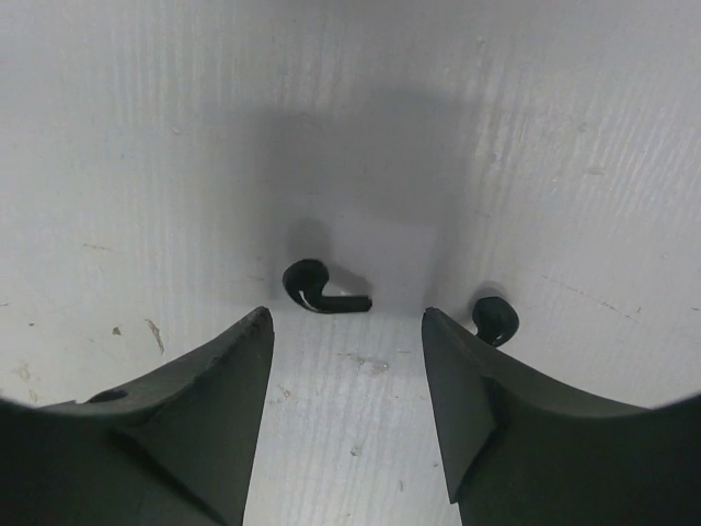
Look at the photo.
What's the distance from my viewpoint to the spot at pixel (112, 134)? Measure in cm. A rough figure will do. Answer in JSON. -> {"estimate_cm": 13}
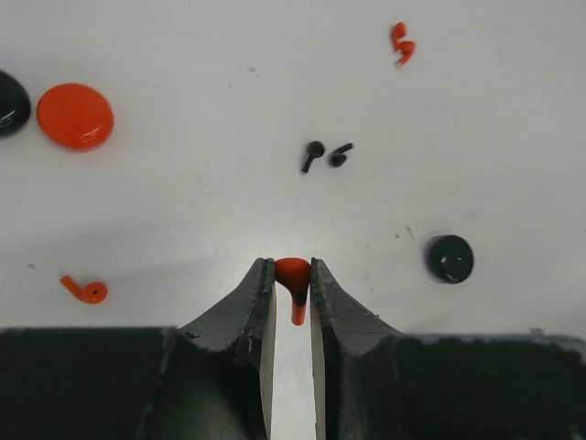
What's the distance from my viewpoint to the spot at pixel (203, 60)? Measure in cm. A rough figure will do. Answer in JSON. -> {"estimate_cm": 31}
